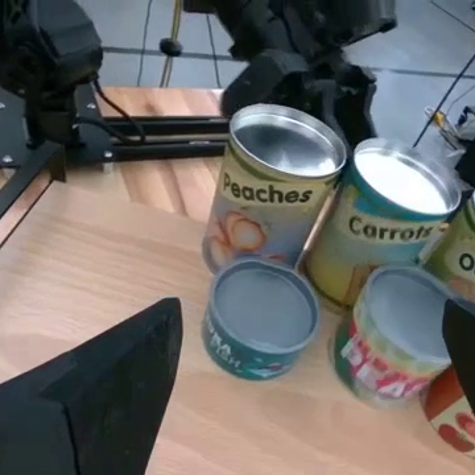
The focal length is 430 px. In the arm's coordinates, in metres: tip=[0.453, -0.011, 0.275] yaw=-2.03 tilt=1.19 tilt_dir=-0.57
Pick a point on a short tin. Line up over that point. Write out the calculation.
Short tin: pixel (259, 317)
Spot straight below the gripper: below the image
Error right in the image ≈ 0.006 m
Error up in the image ≈ 0.074 m
Image right, in the arm's axes = (cos(yaw), sin(yaw)) = (cos(-2.03), sin(-2.03)) = (-0.443, -0.896)
Image up, in the arm's axes = (-sin(yaw), cos(yaw)) = (0.896, -0.443)
Move = error right × image right + error up × image up = 0.006 × (-0.443, -0.896) + 0.074 × (0.896, -0.443) = (0.064, -0.038) m
Goal = tip + move = (0.453, -0.011) + (0.064, -0.038) = (0.517, -0.049) m
Length of the move = √(0.064² + (-0.038)²) = 0.074 m
Already lined up (within 0.02 m)? 0.074 ≥ 0.02, so no
